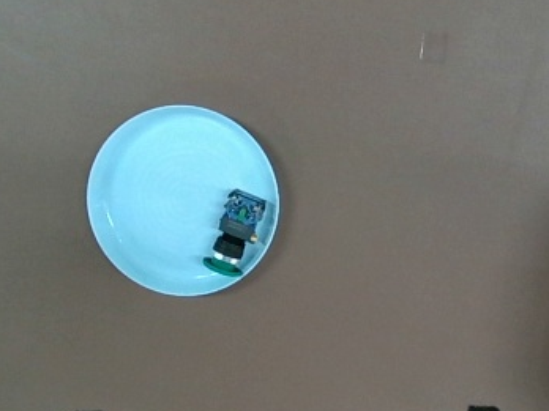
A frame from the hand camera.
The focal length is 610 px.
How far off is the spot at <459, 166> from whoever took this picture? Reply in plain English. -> Around 58 centimeters.
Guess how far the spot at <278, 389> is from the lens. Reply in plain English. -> I'd estimate 63 centimeters.
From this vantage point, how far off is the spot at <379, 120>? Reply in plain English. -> 58 centimeters or so.
